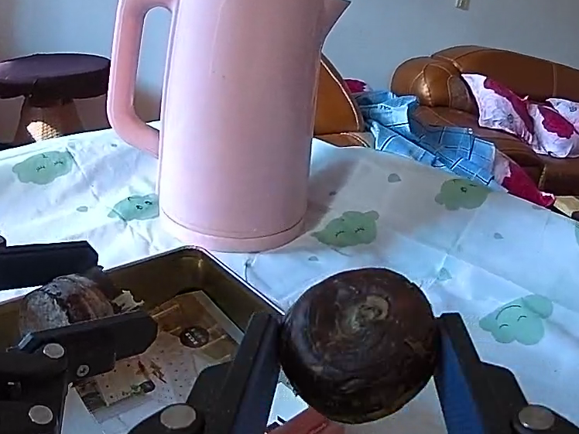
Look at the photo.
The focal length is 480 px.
is the round dark brown fruit located at (357, 346) thinner than 7cm across
[1] Yes
[2] No
-> 1
depth check: the round dark brown fruit located at (357, 346) vs the pink kettle, which is farther
[1] the round dark brown fruit
[2] the pink kettle
-> 2
What's the length of the vector from the round dark brown fruit located at (357, 346) to the pink kettle located at (232, 147)?
[1] 28cm
[2] 19cm
-> 1
